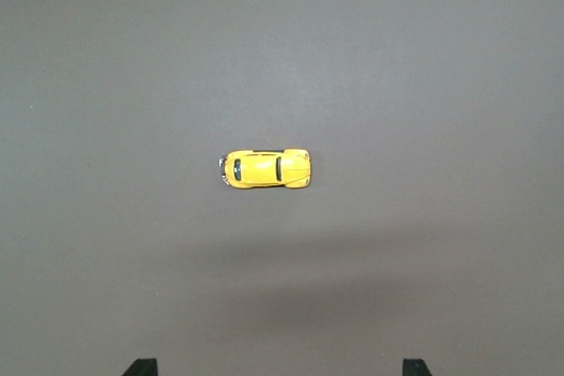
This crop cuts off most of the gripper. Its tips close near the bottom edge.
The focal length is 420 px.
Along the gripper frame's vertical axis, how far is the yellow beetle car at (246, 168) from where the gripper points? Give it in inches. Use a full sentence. The gripper's vertical error to the yellow beetle car at (246, 168), expressed in its own frame, is 3.2 in up.
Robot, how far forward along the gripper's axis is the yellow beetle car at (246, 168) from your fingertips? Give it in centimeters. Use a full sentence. Along the gripper's pointing direction, the yellow beetle car at (246, 168) lies ahead of the fingertips by 34.2 cm.
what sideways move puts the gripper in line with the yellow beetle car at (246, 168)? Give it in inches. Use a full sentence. The side offset from the fingertips to the yellow beetle car at (246, 168) works out to 2.5 in to the left.
